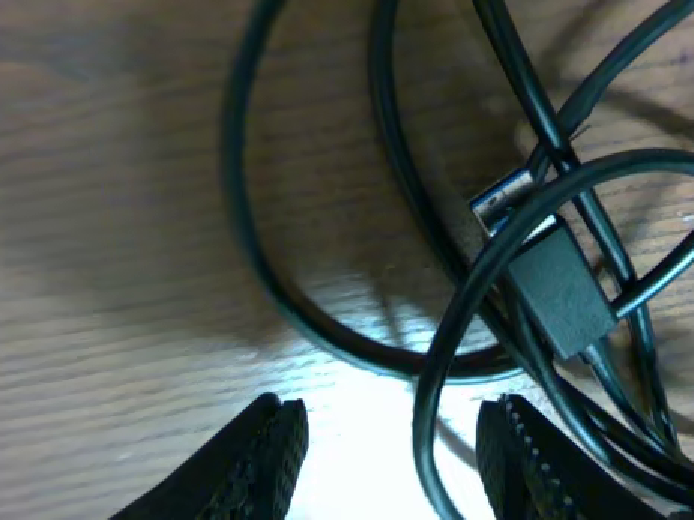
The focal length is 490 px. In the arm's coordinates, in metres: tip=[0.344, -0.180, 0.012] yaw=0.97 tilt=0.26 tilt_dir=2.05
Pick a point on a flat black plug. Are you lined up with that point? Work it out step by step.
Flat black plug: at (558, 281)
Spot straight below the gripper: (377, 374)
Gap right in the image ≈ 0.034 m
Gap up in the image ≈ 0.027 m
Image right, in the arm's axes = (cos(yaw), sin(yaw)) = (cos(0.97), sin(0.97)) = (0.565, 0.825)
Image up, in the arm's axes = (-sin(yaw), cos(yaw)) = (-0.825, 0.565)
Move = gap right · image right + gap up · image up = 0.034 · (0.565, 0.825) + 0.027 · (-0.825, 0.565) = (-0.003, 0.043) m
New position = tip + move = (0.344, -0.180) + (-0.003, 0.043) = (0.341, -0.137) m
Length of the move = √((-0.003)² + 0.043²) = 0.043 m
Lined up (within 0.02 m)? 0.043 ≥ 0.02, so no
